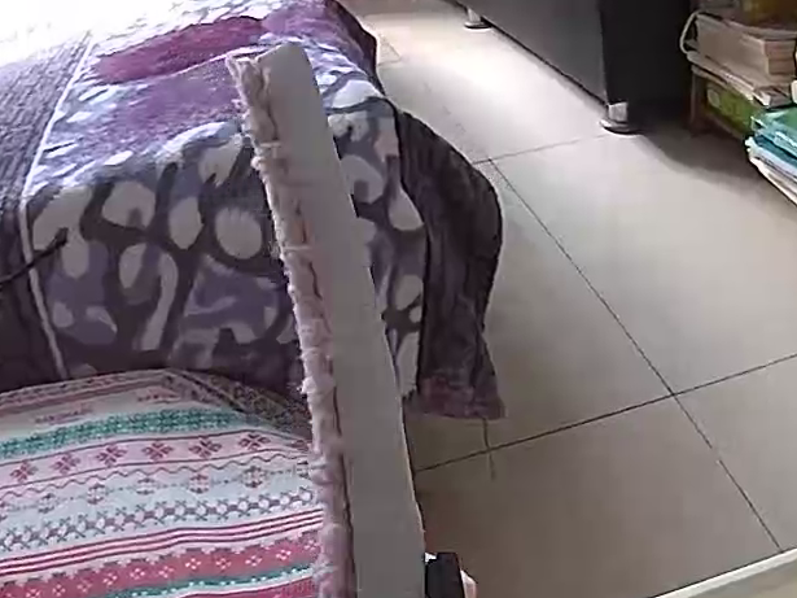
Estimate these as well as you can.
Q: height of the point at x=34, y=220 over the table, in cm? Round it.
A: 7 centimeters
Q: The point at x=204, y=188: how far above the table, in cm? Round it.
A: 7 centimeters
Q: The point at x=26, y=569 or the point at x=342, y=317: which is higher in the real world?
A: The point at x=342, y=317
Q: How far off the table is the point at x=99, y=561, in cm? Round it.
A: 0 centimeters
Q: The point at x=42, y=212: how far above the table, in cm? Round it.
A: 8 centimeters
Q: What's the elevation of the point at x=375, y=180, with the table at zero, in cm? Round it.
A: 5 centimeters
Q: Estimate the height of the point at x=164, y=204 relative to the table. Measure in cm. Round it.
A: 6 centimeters
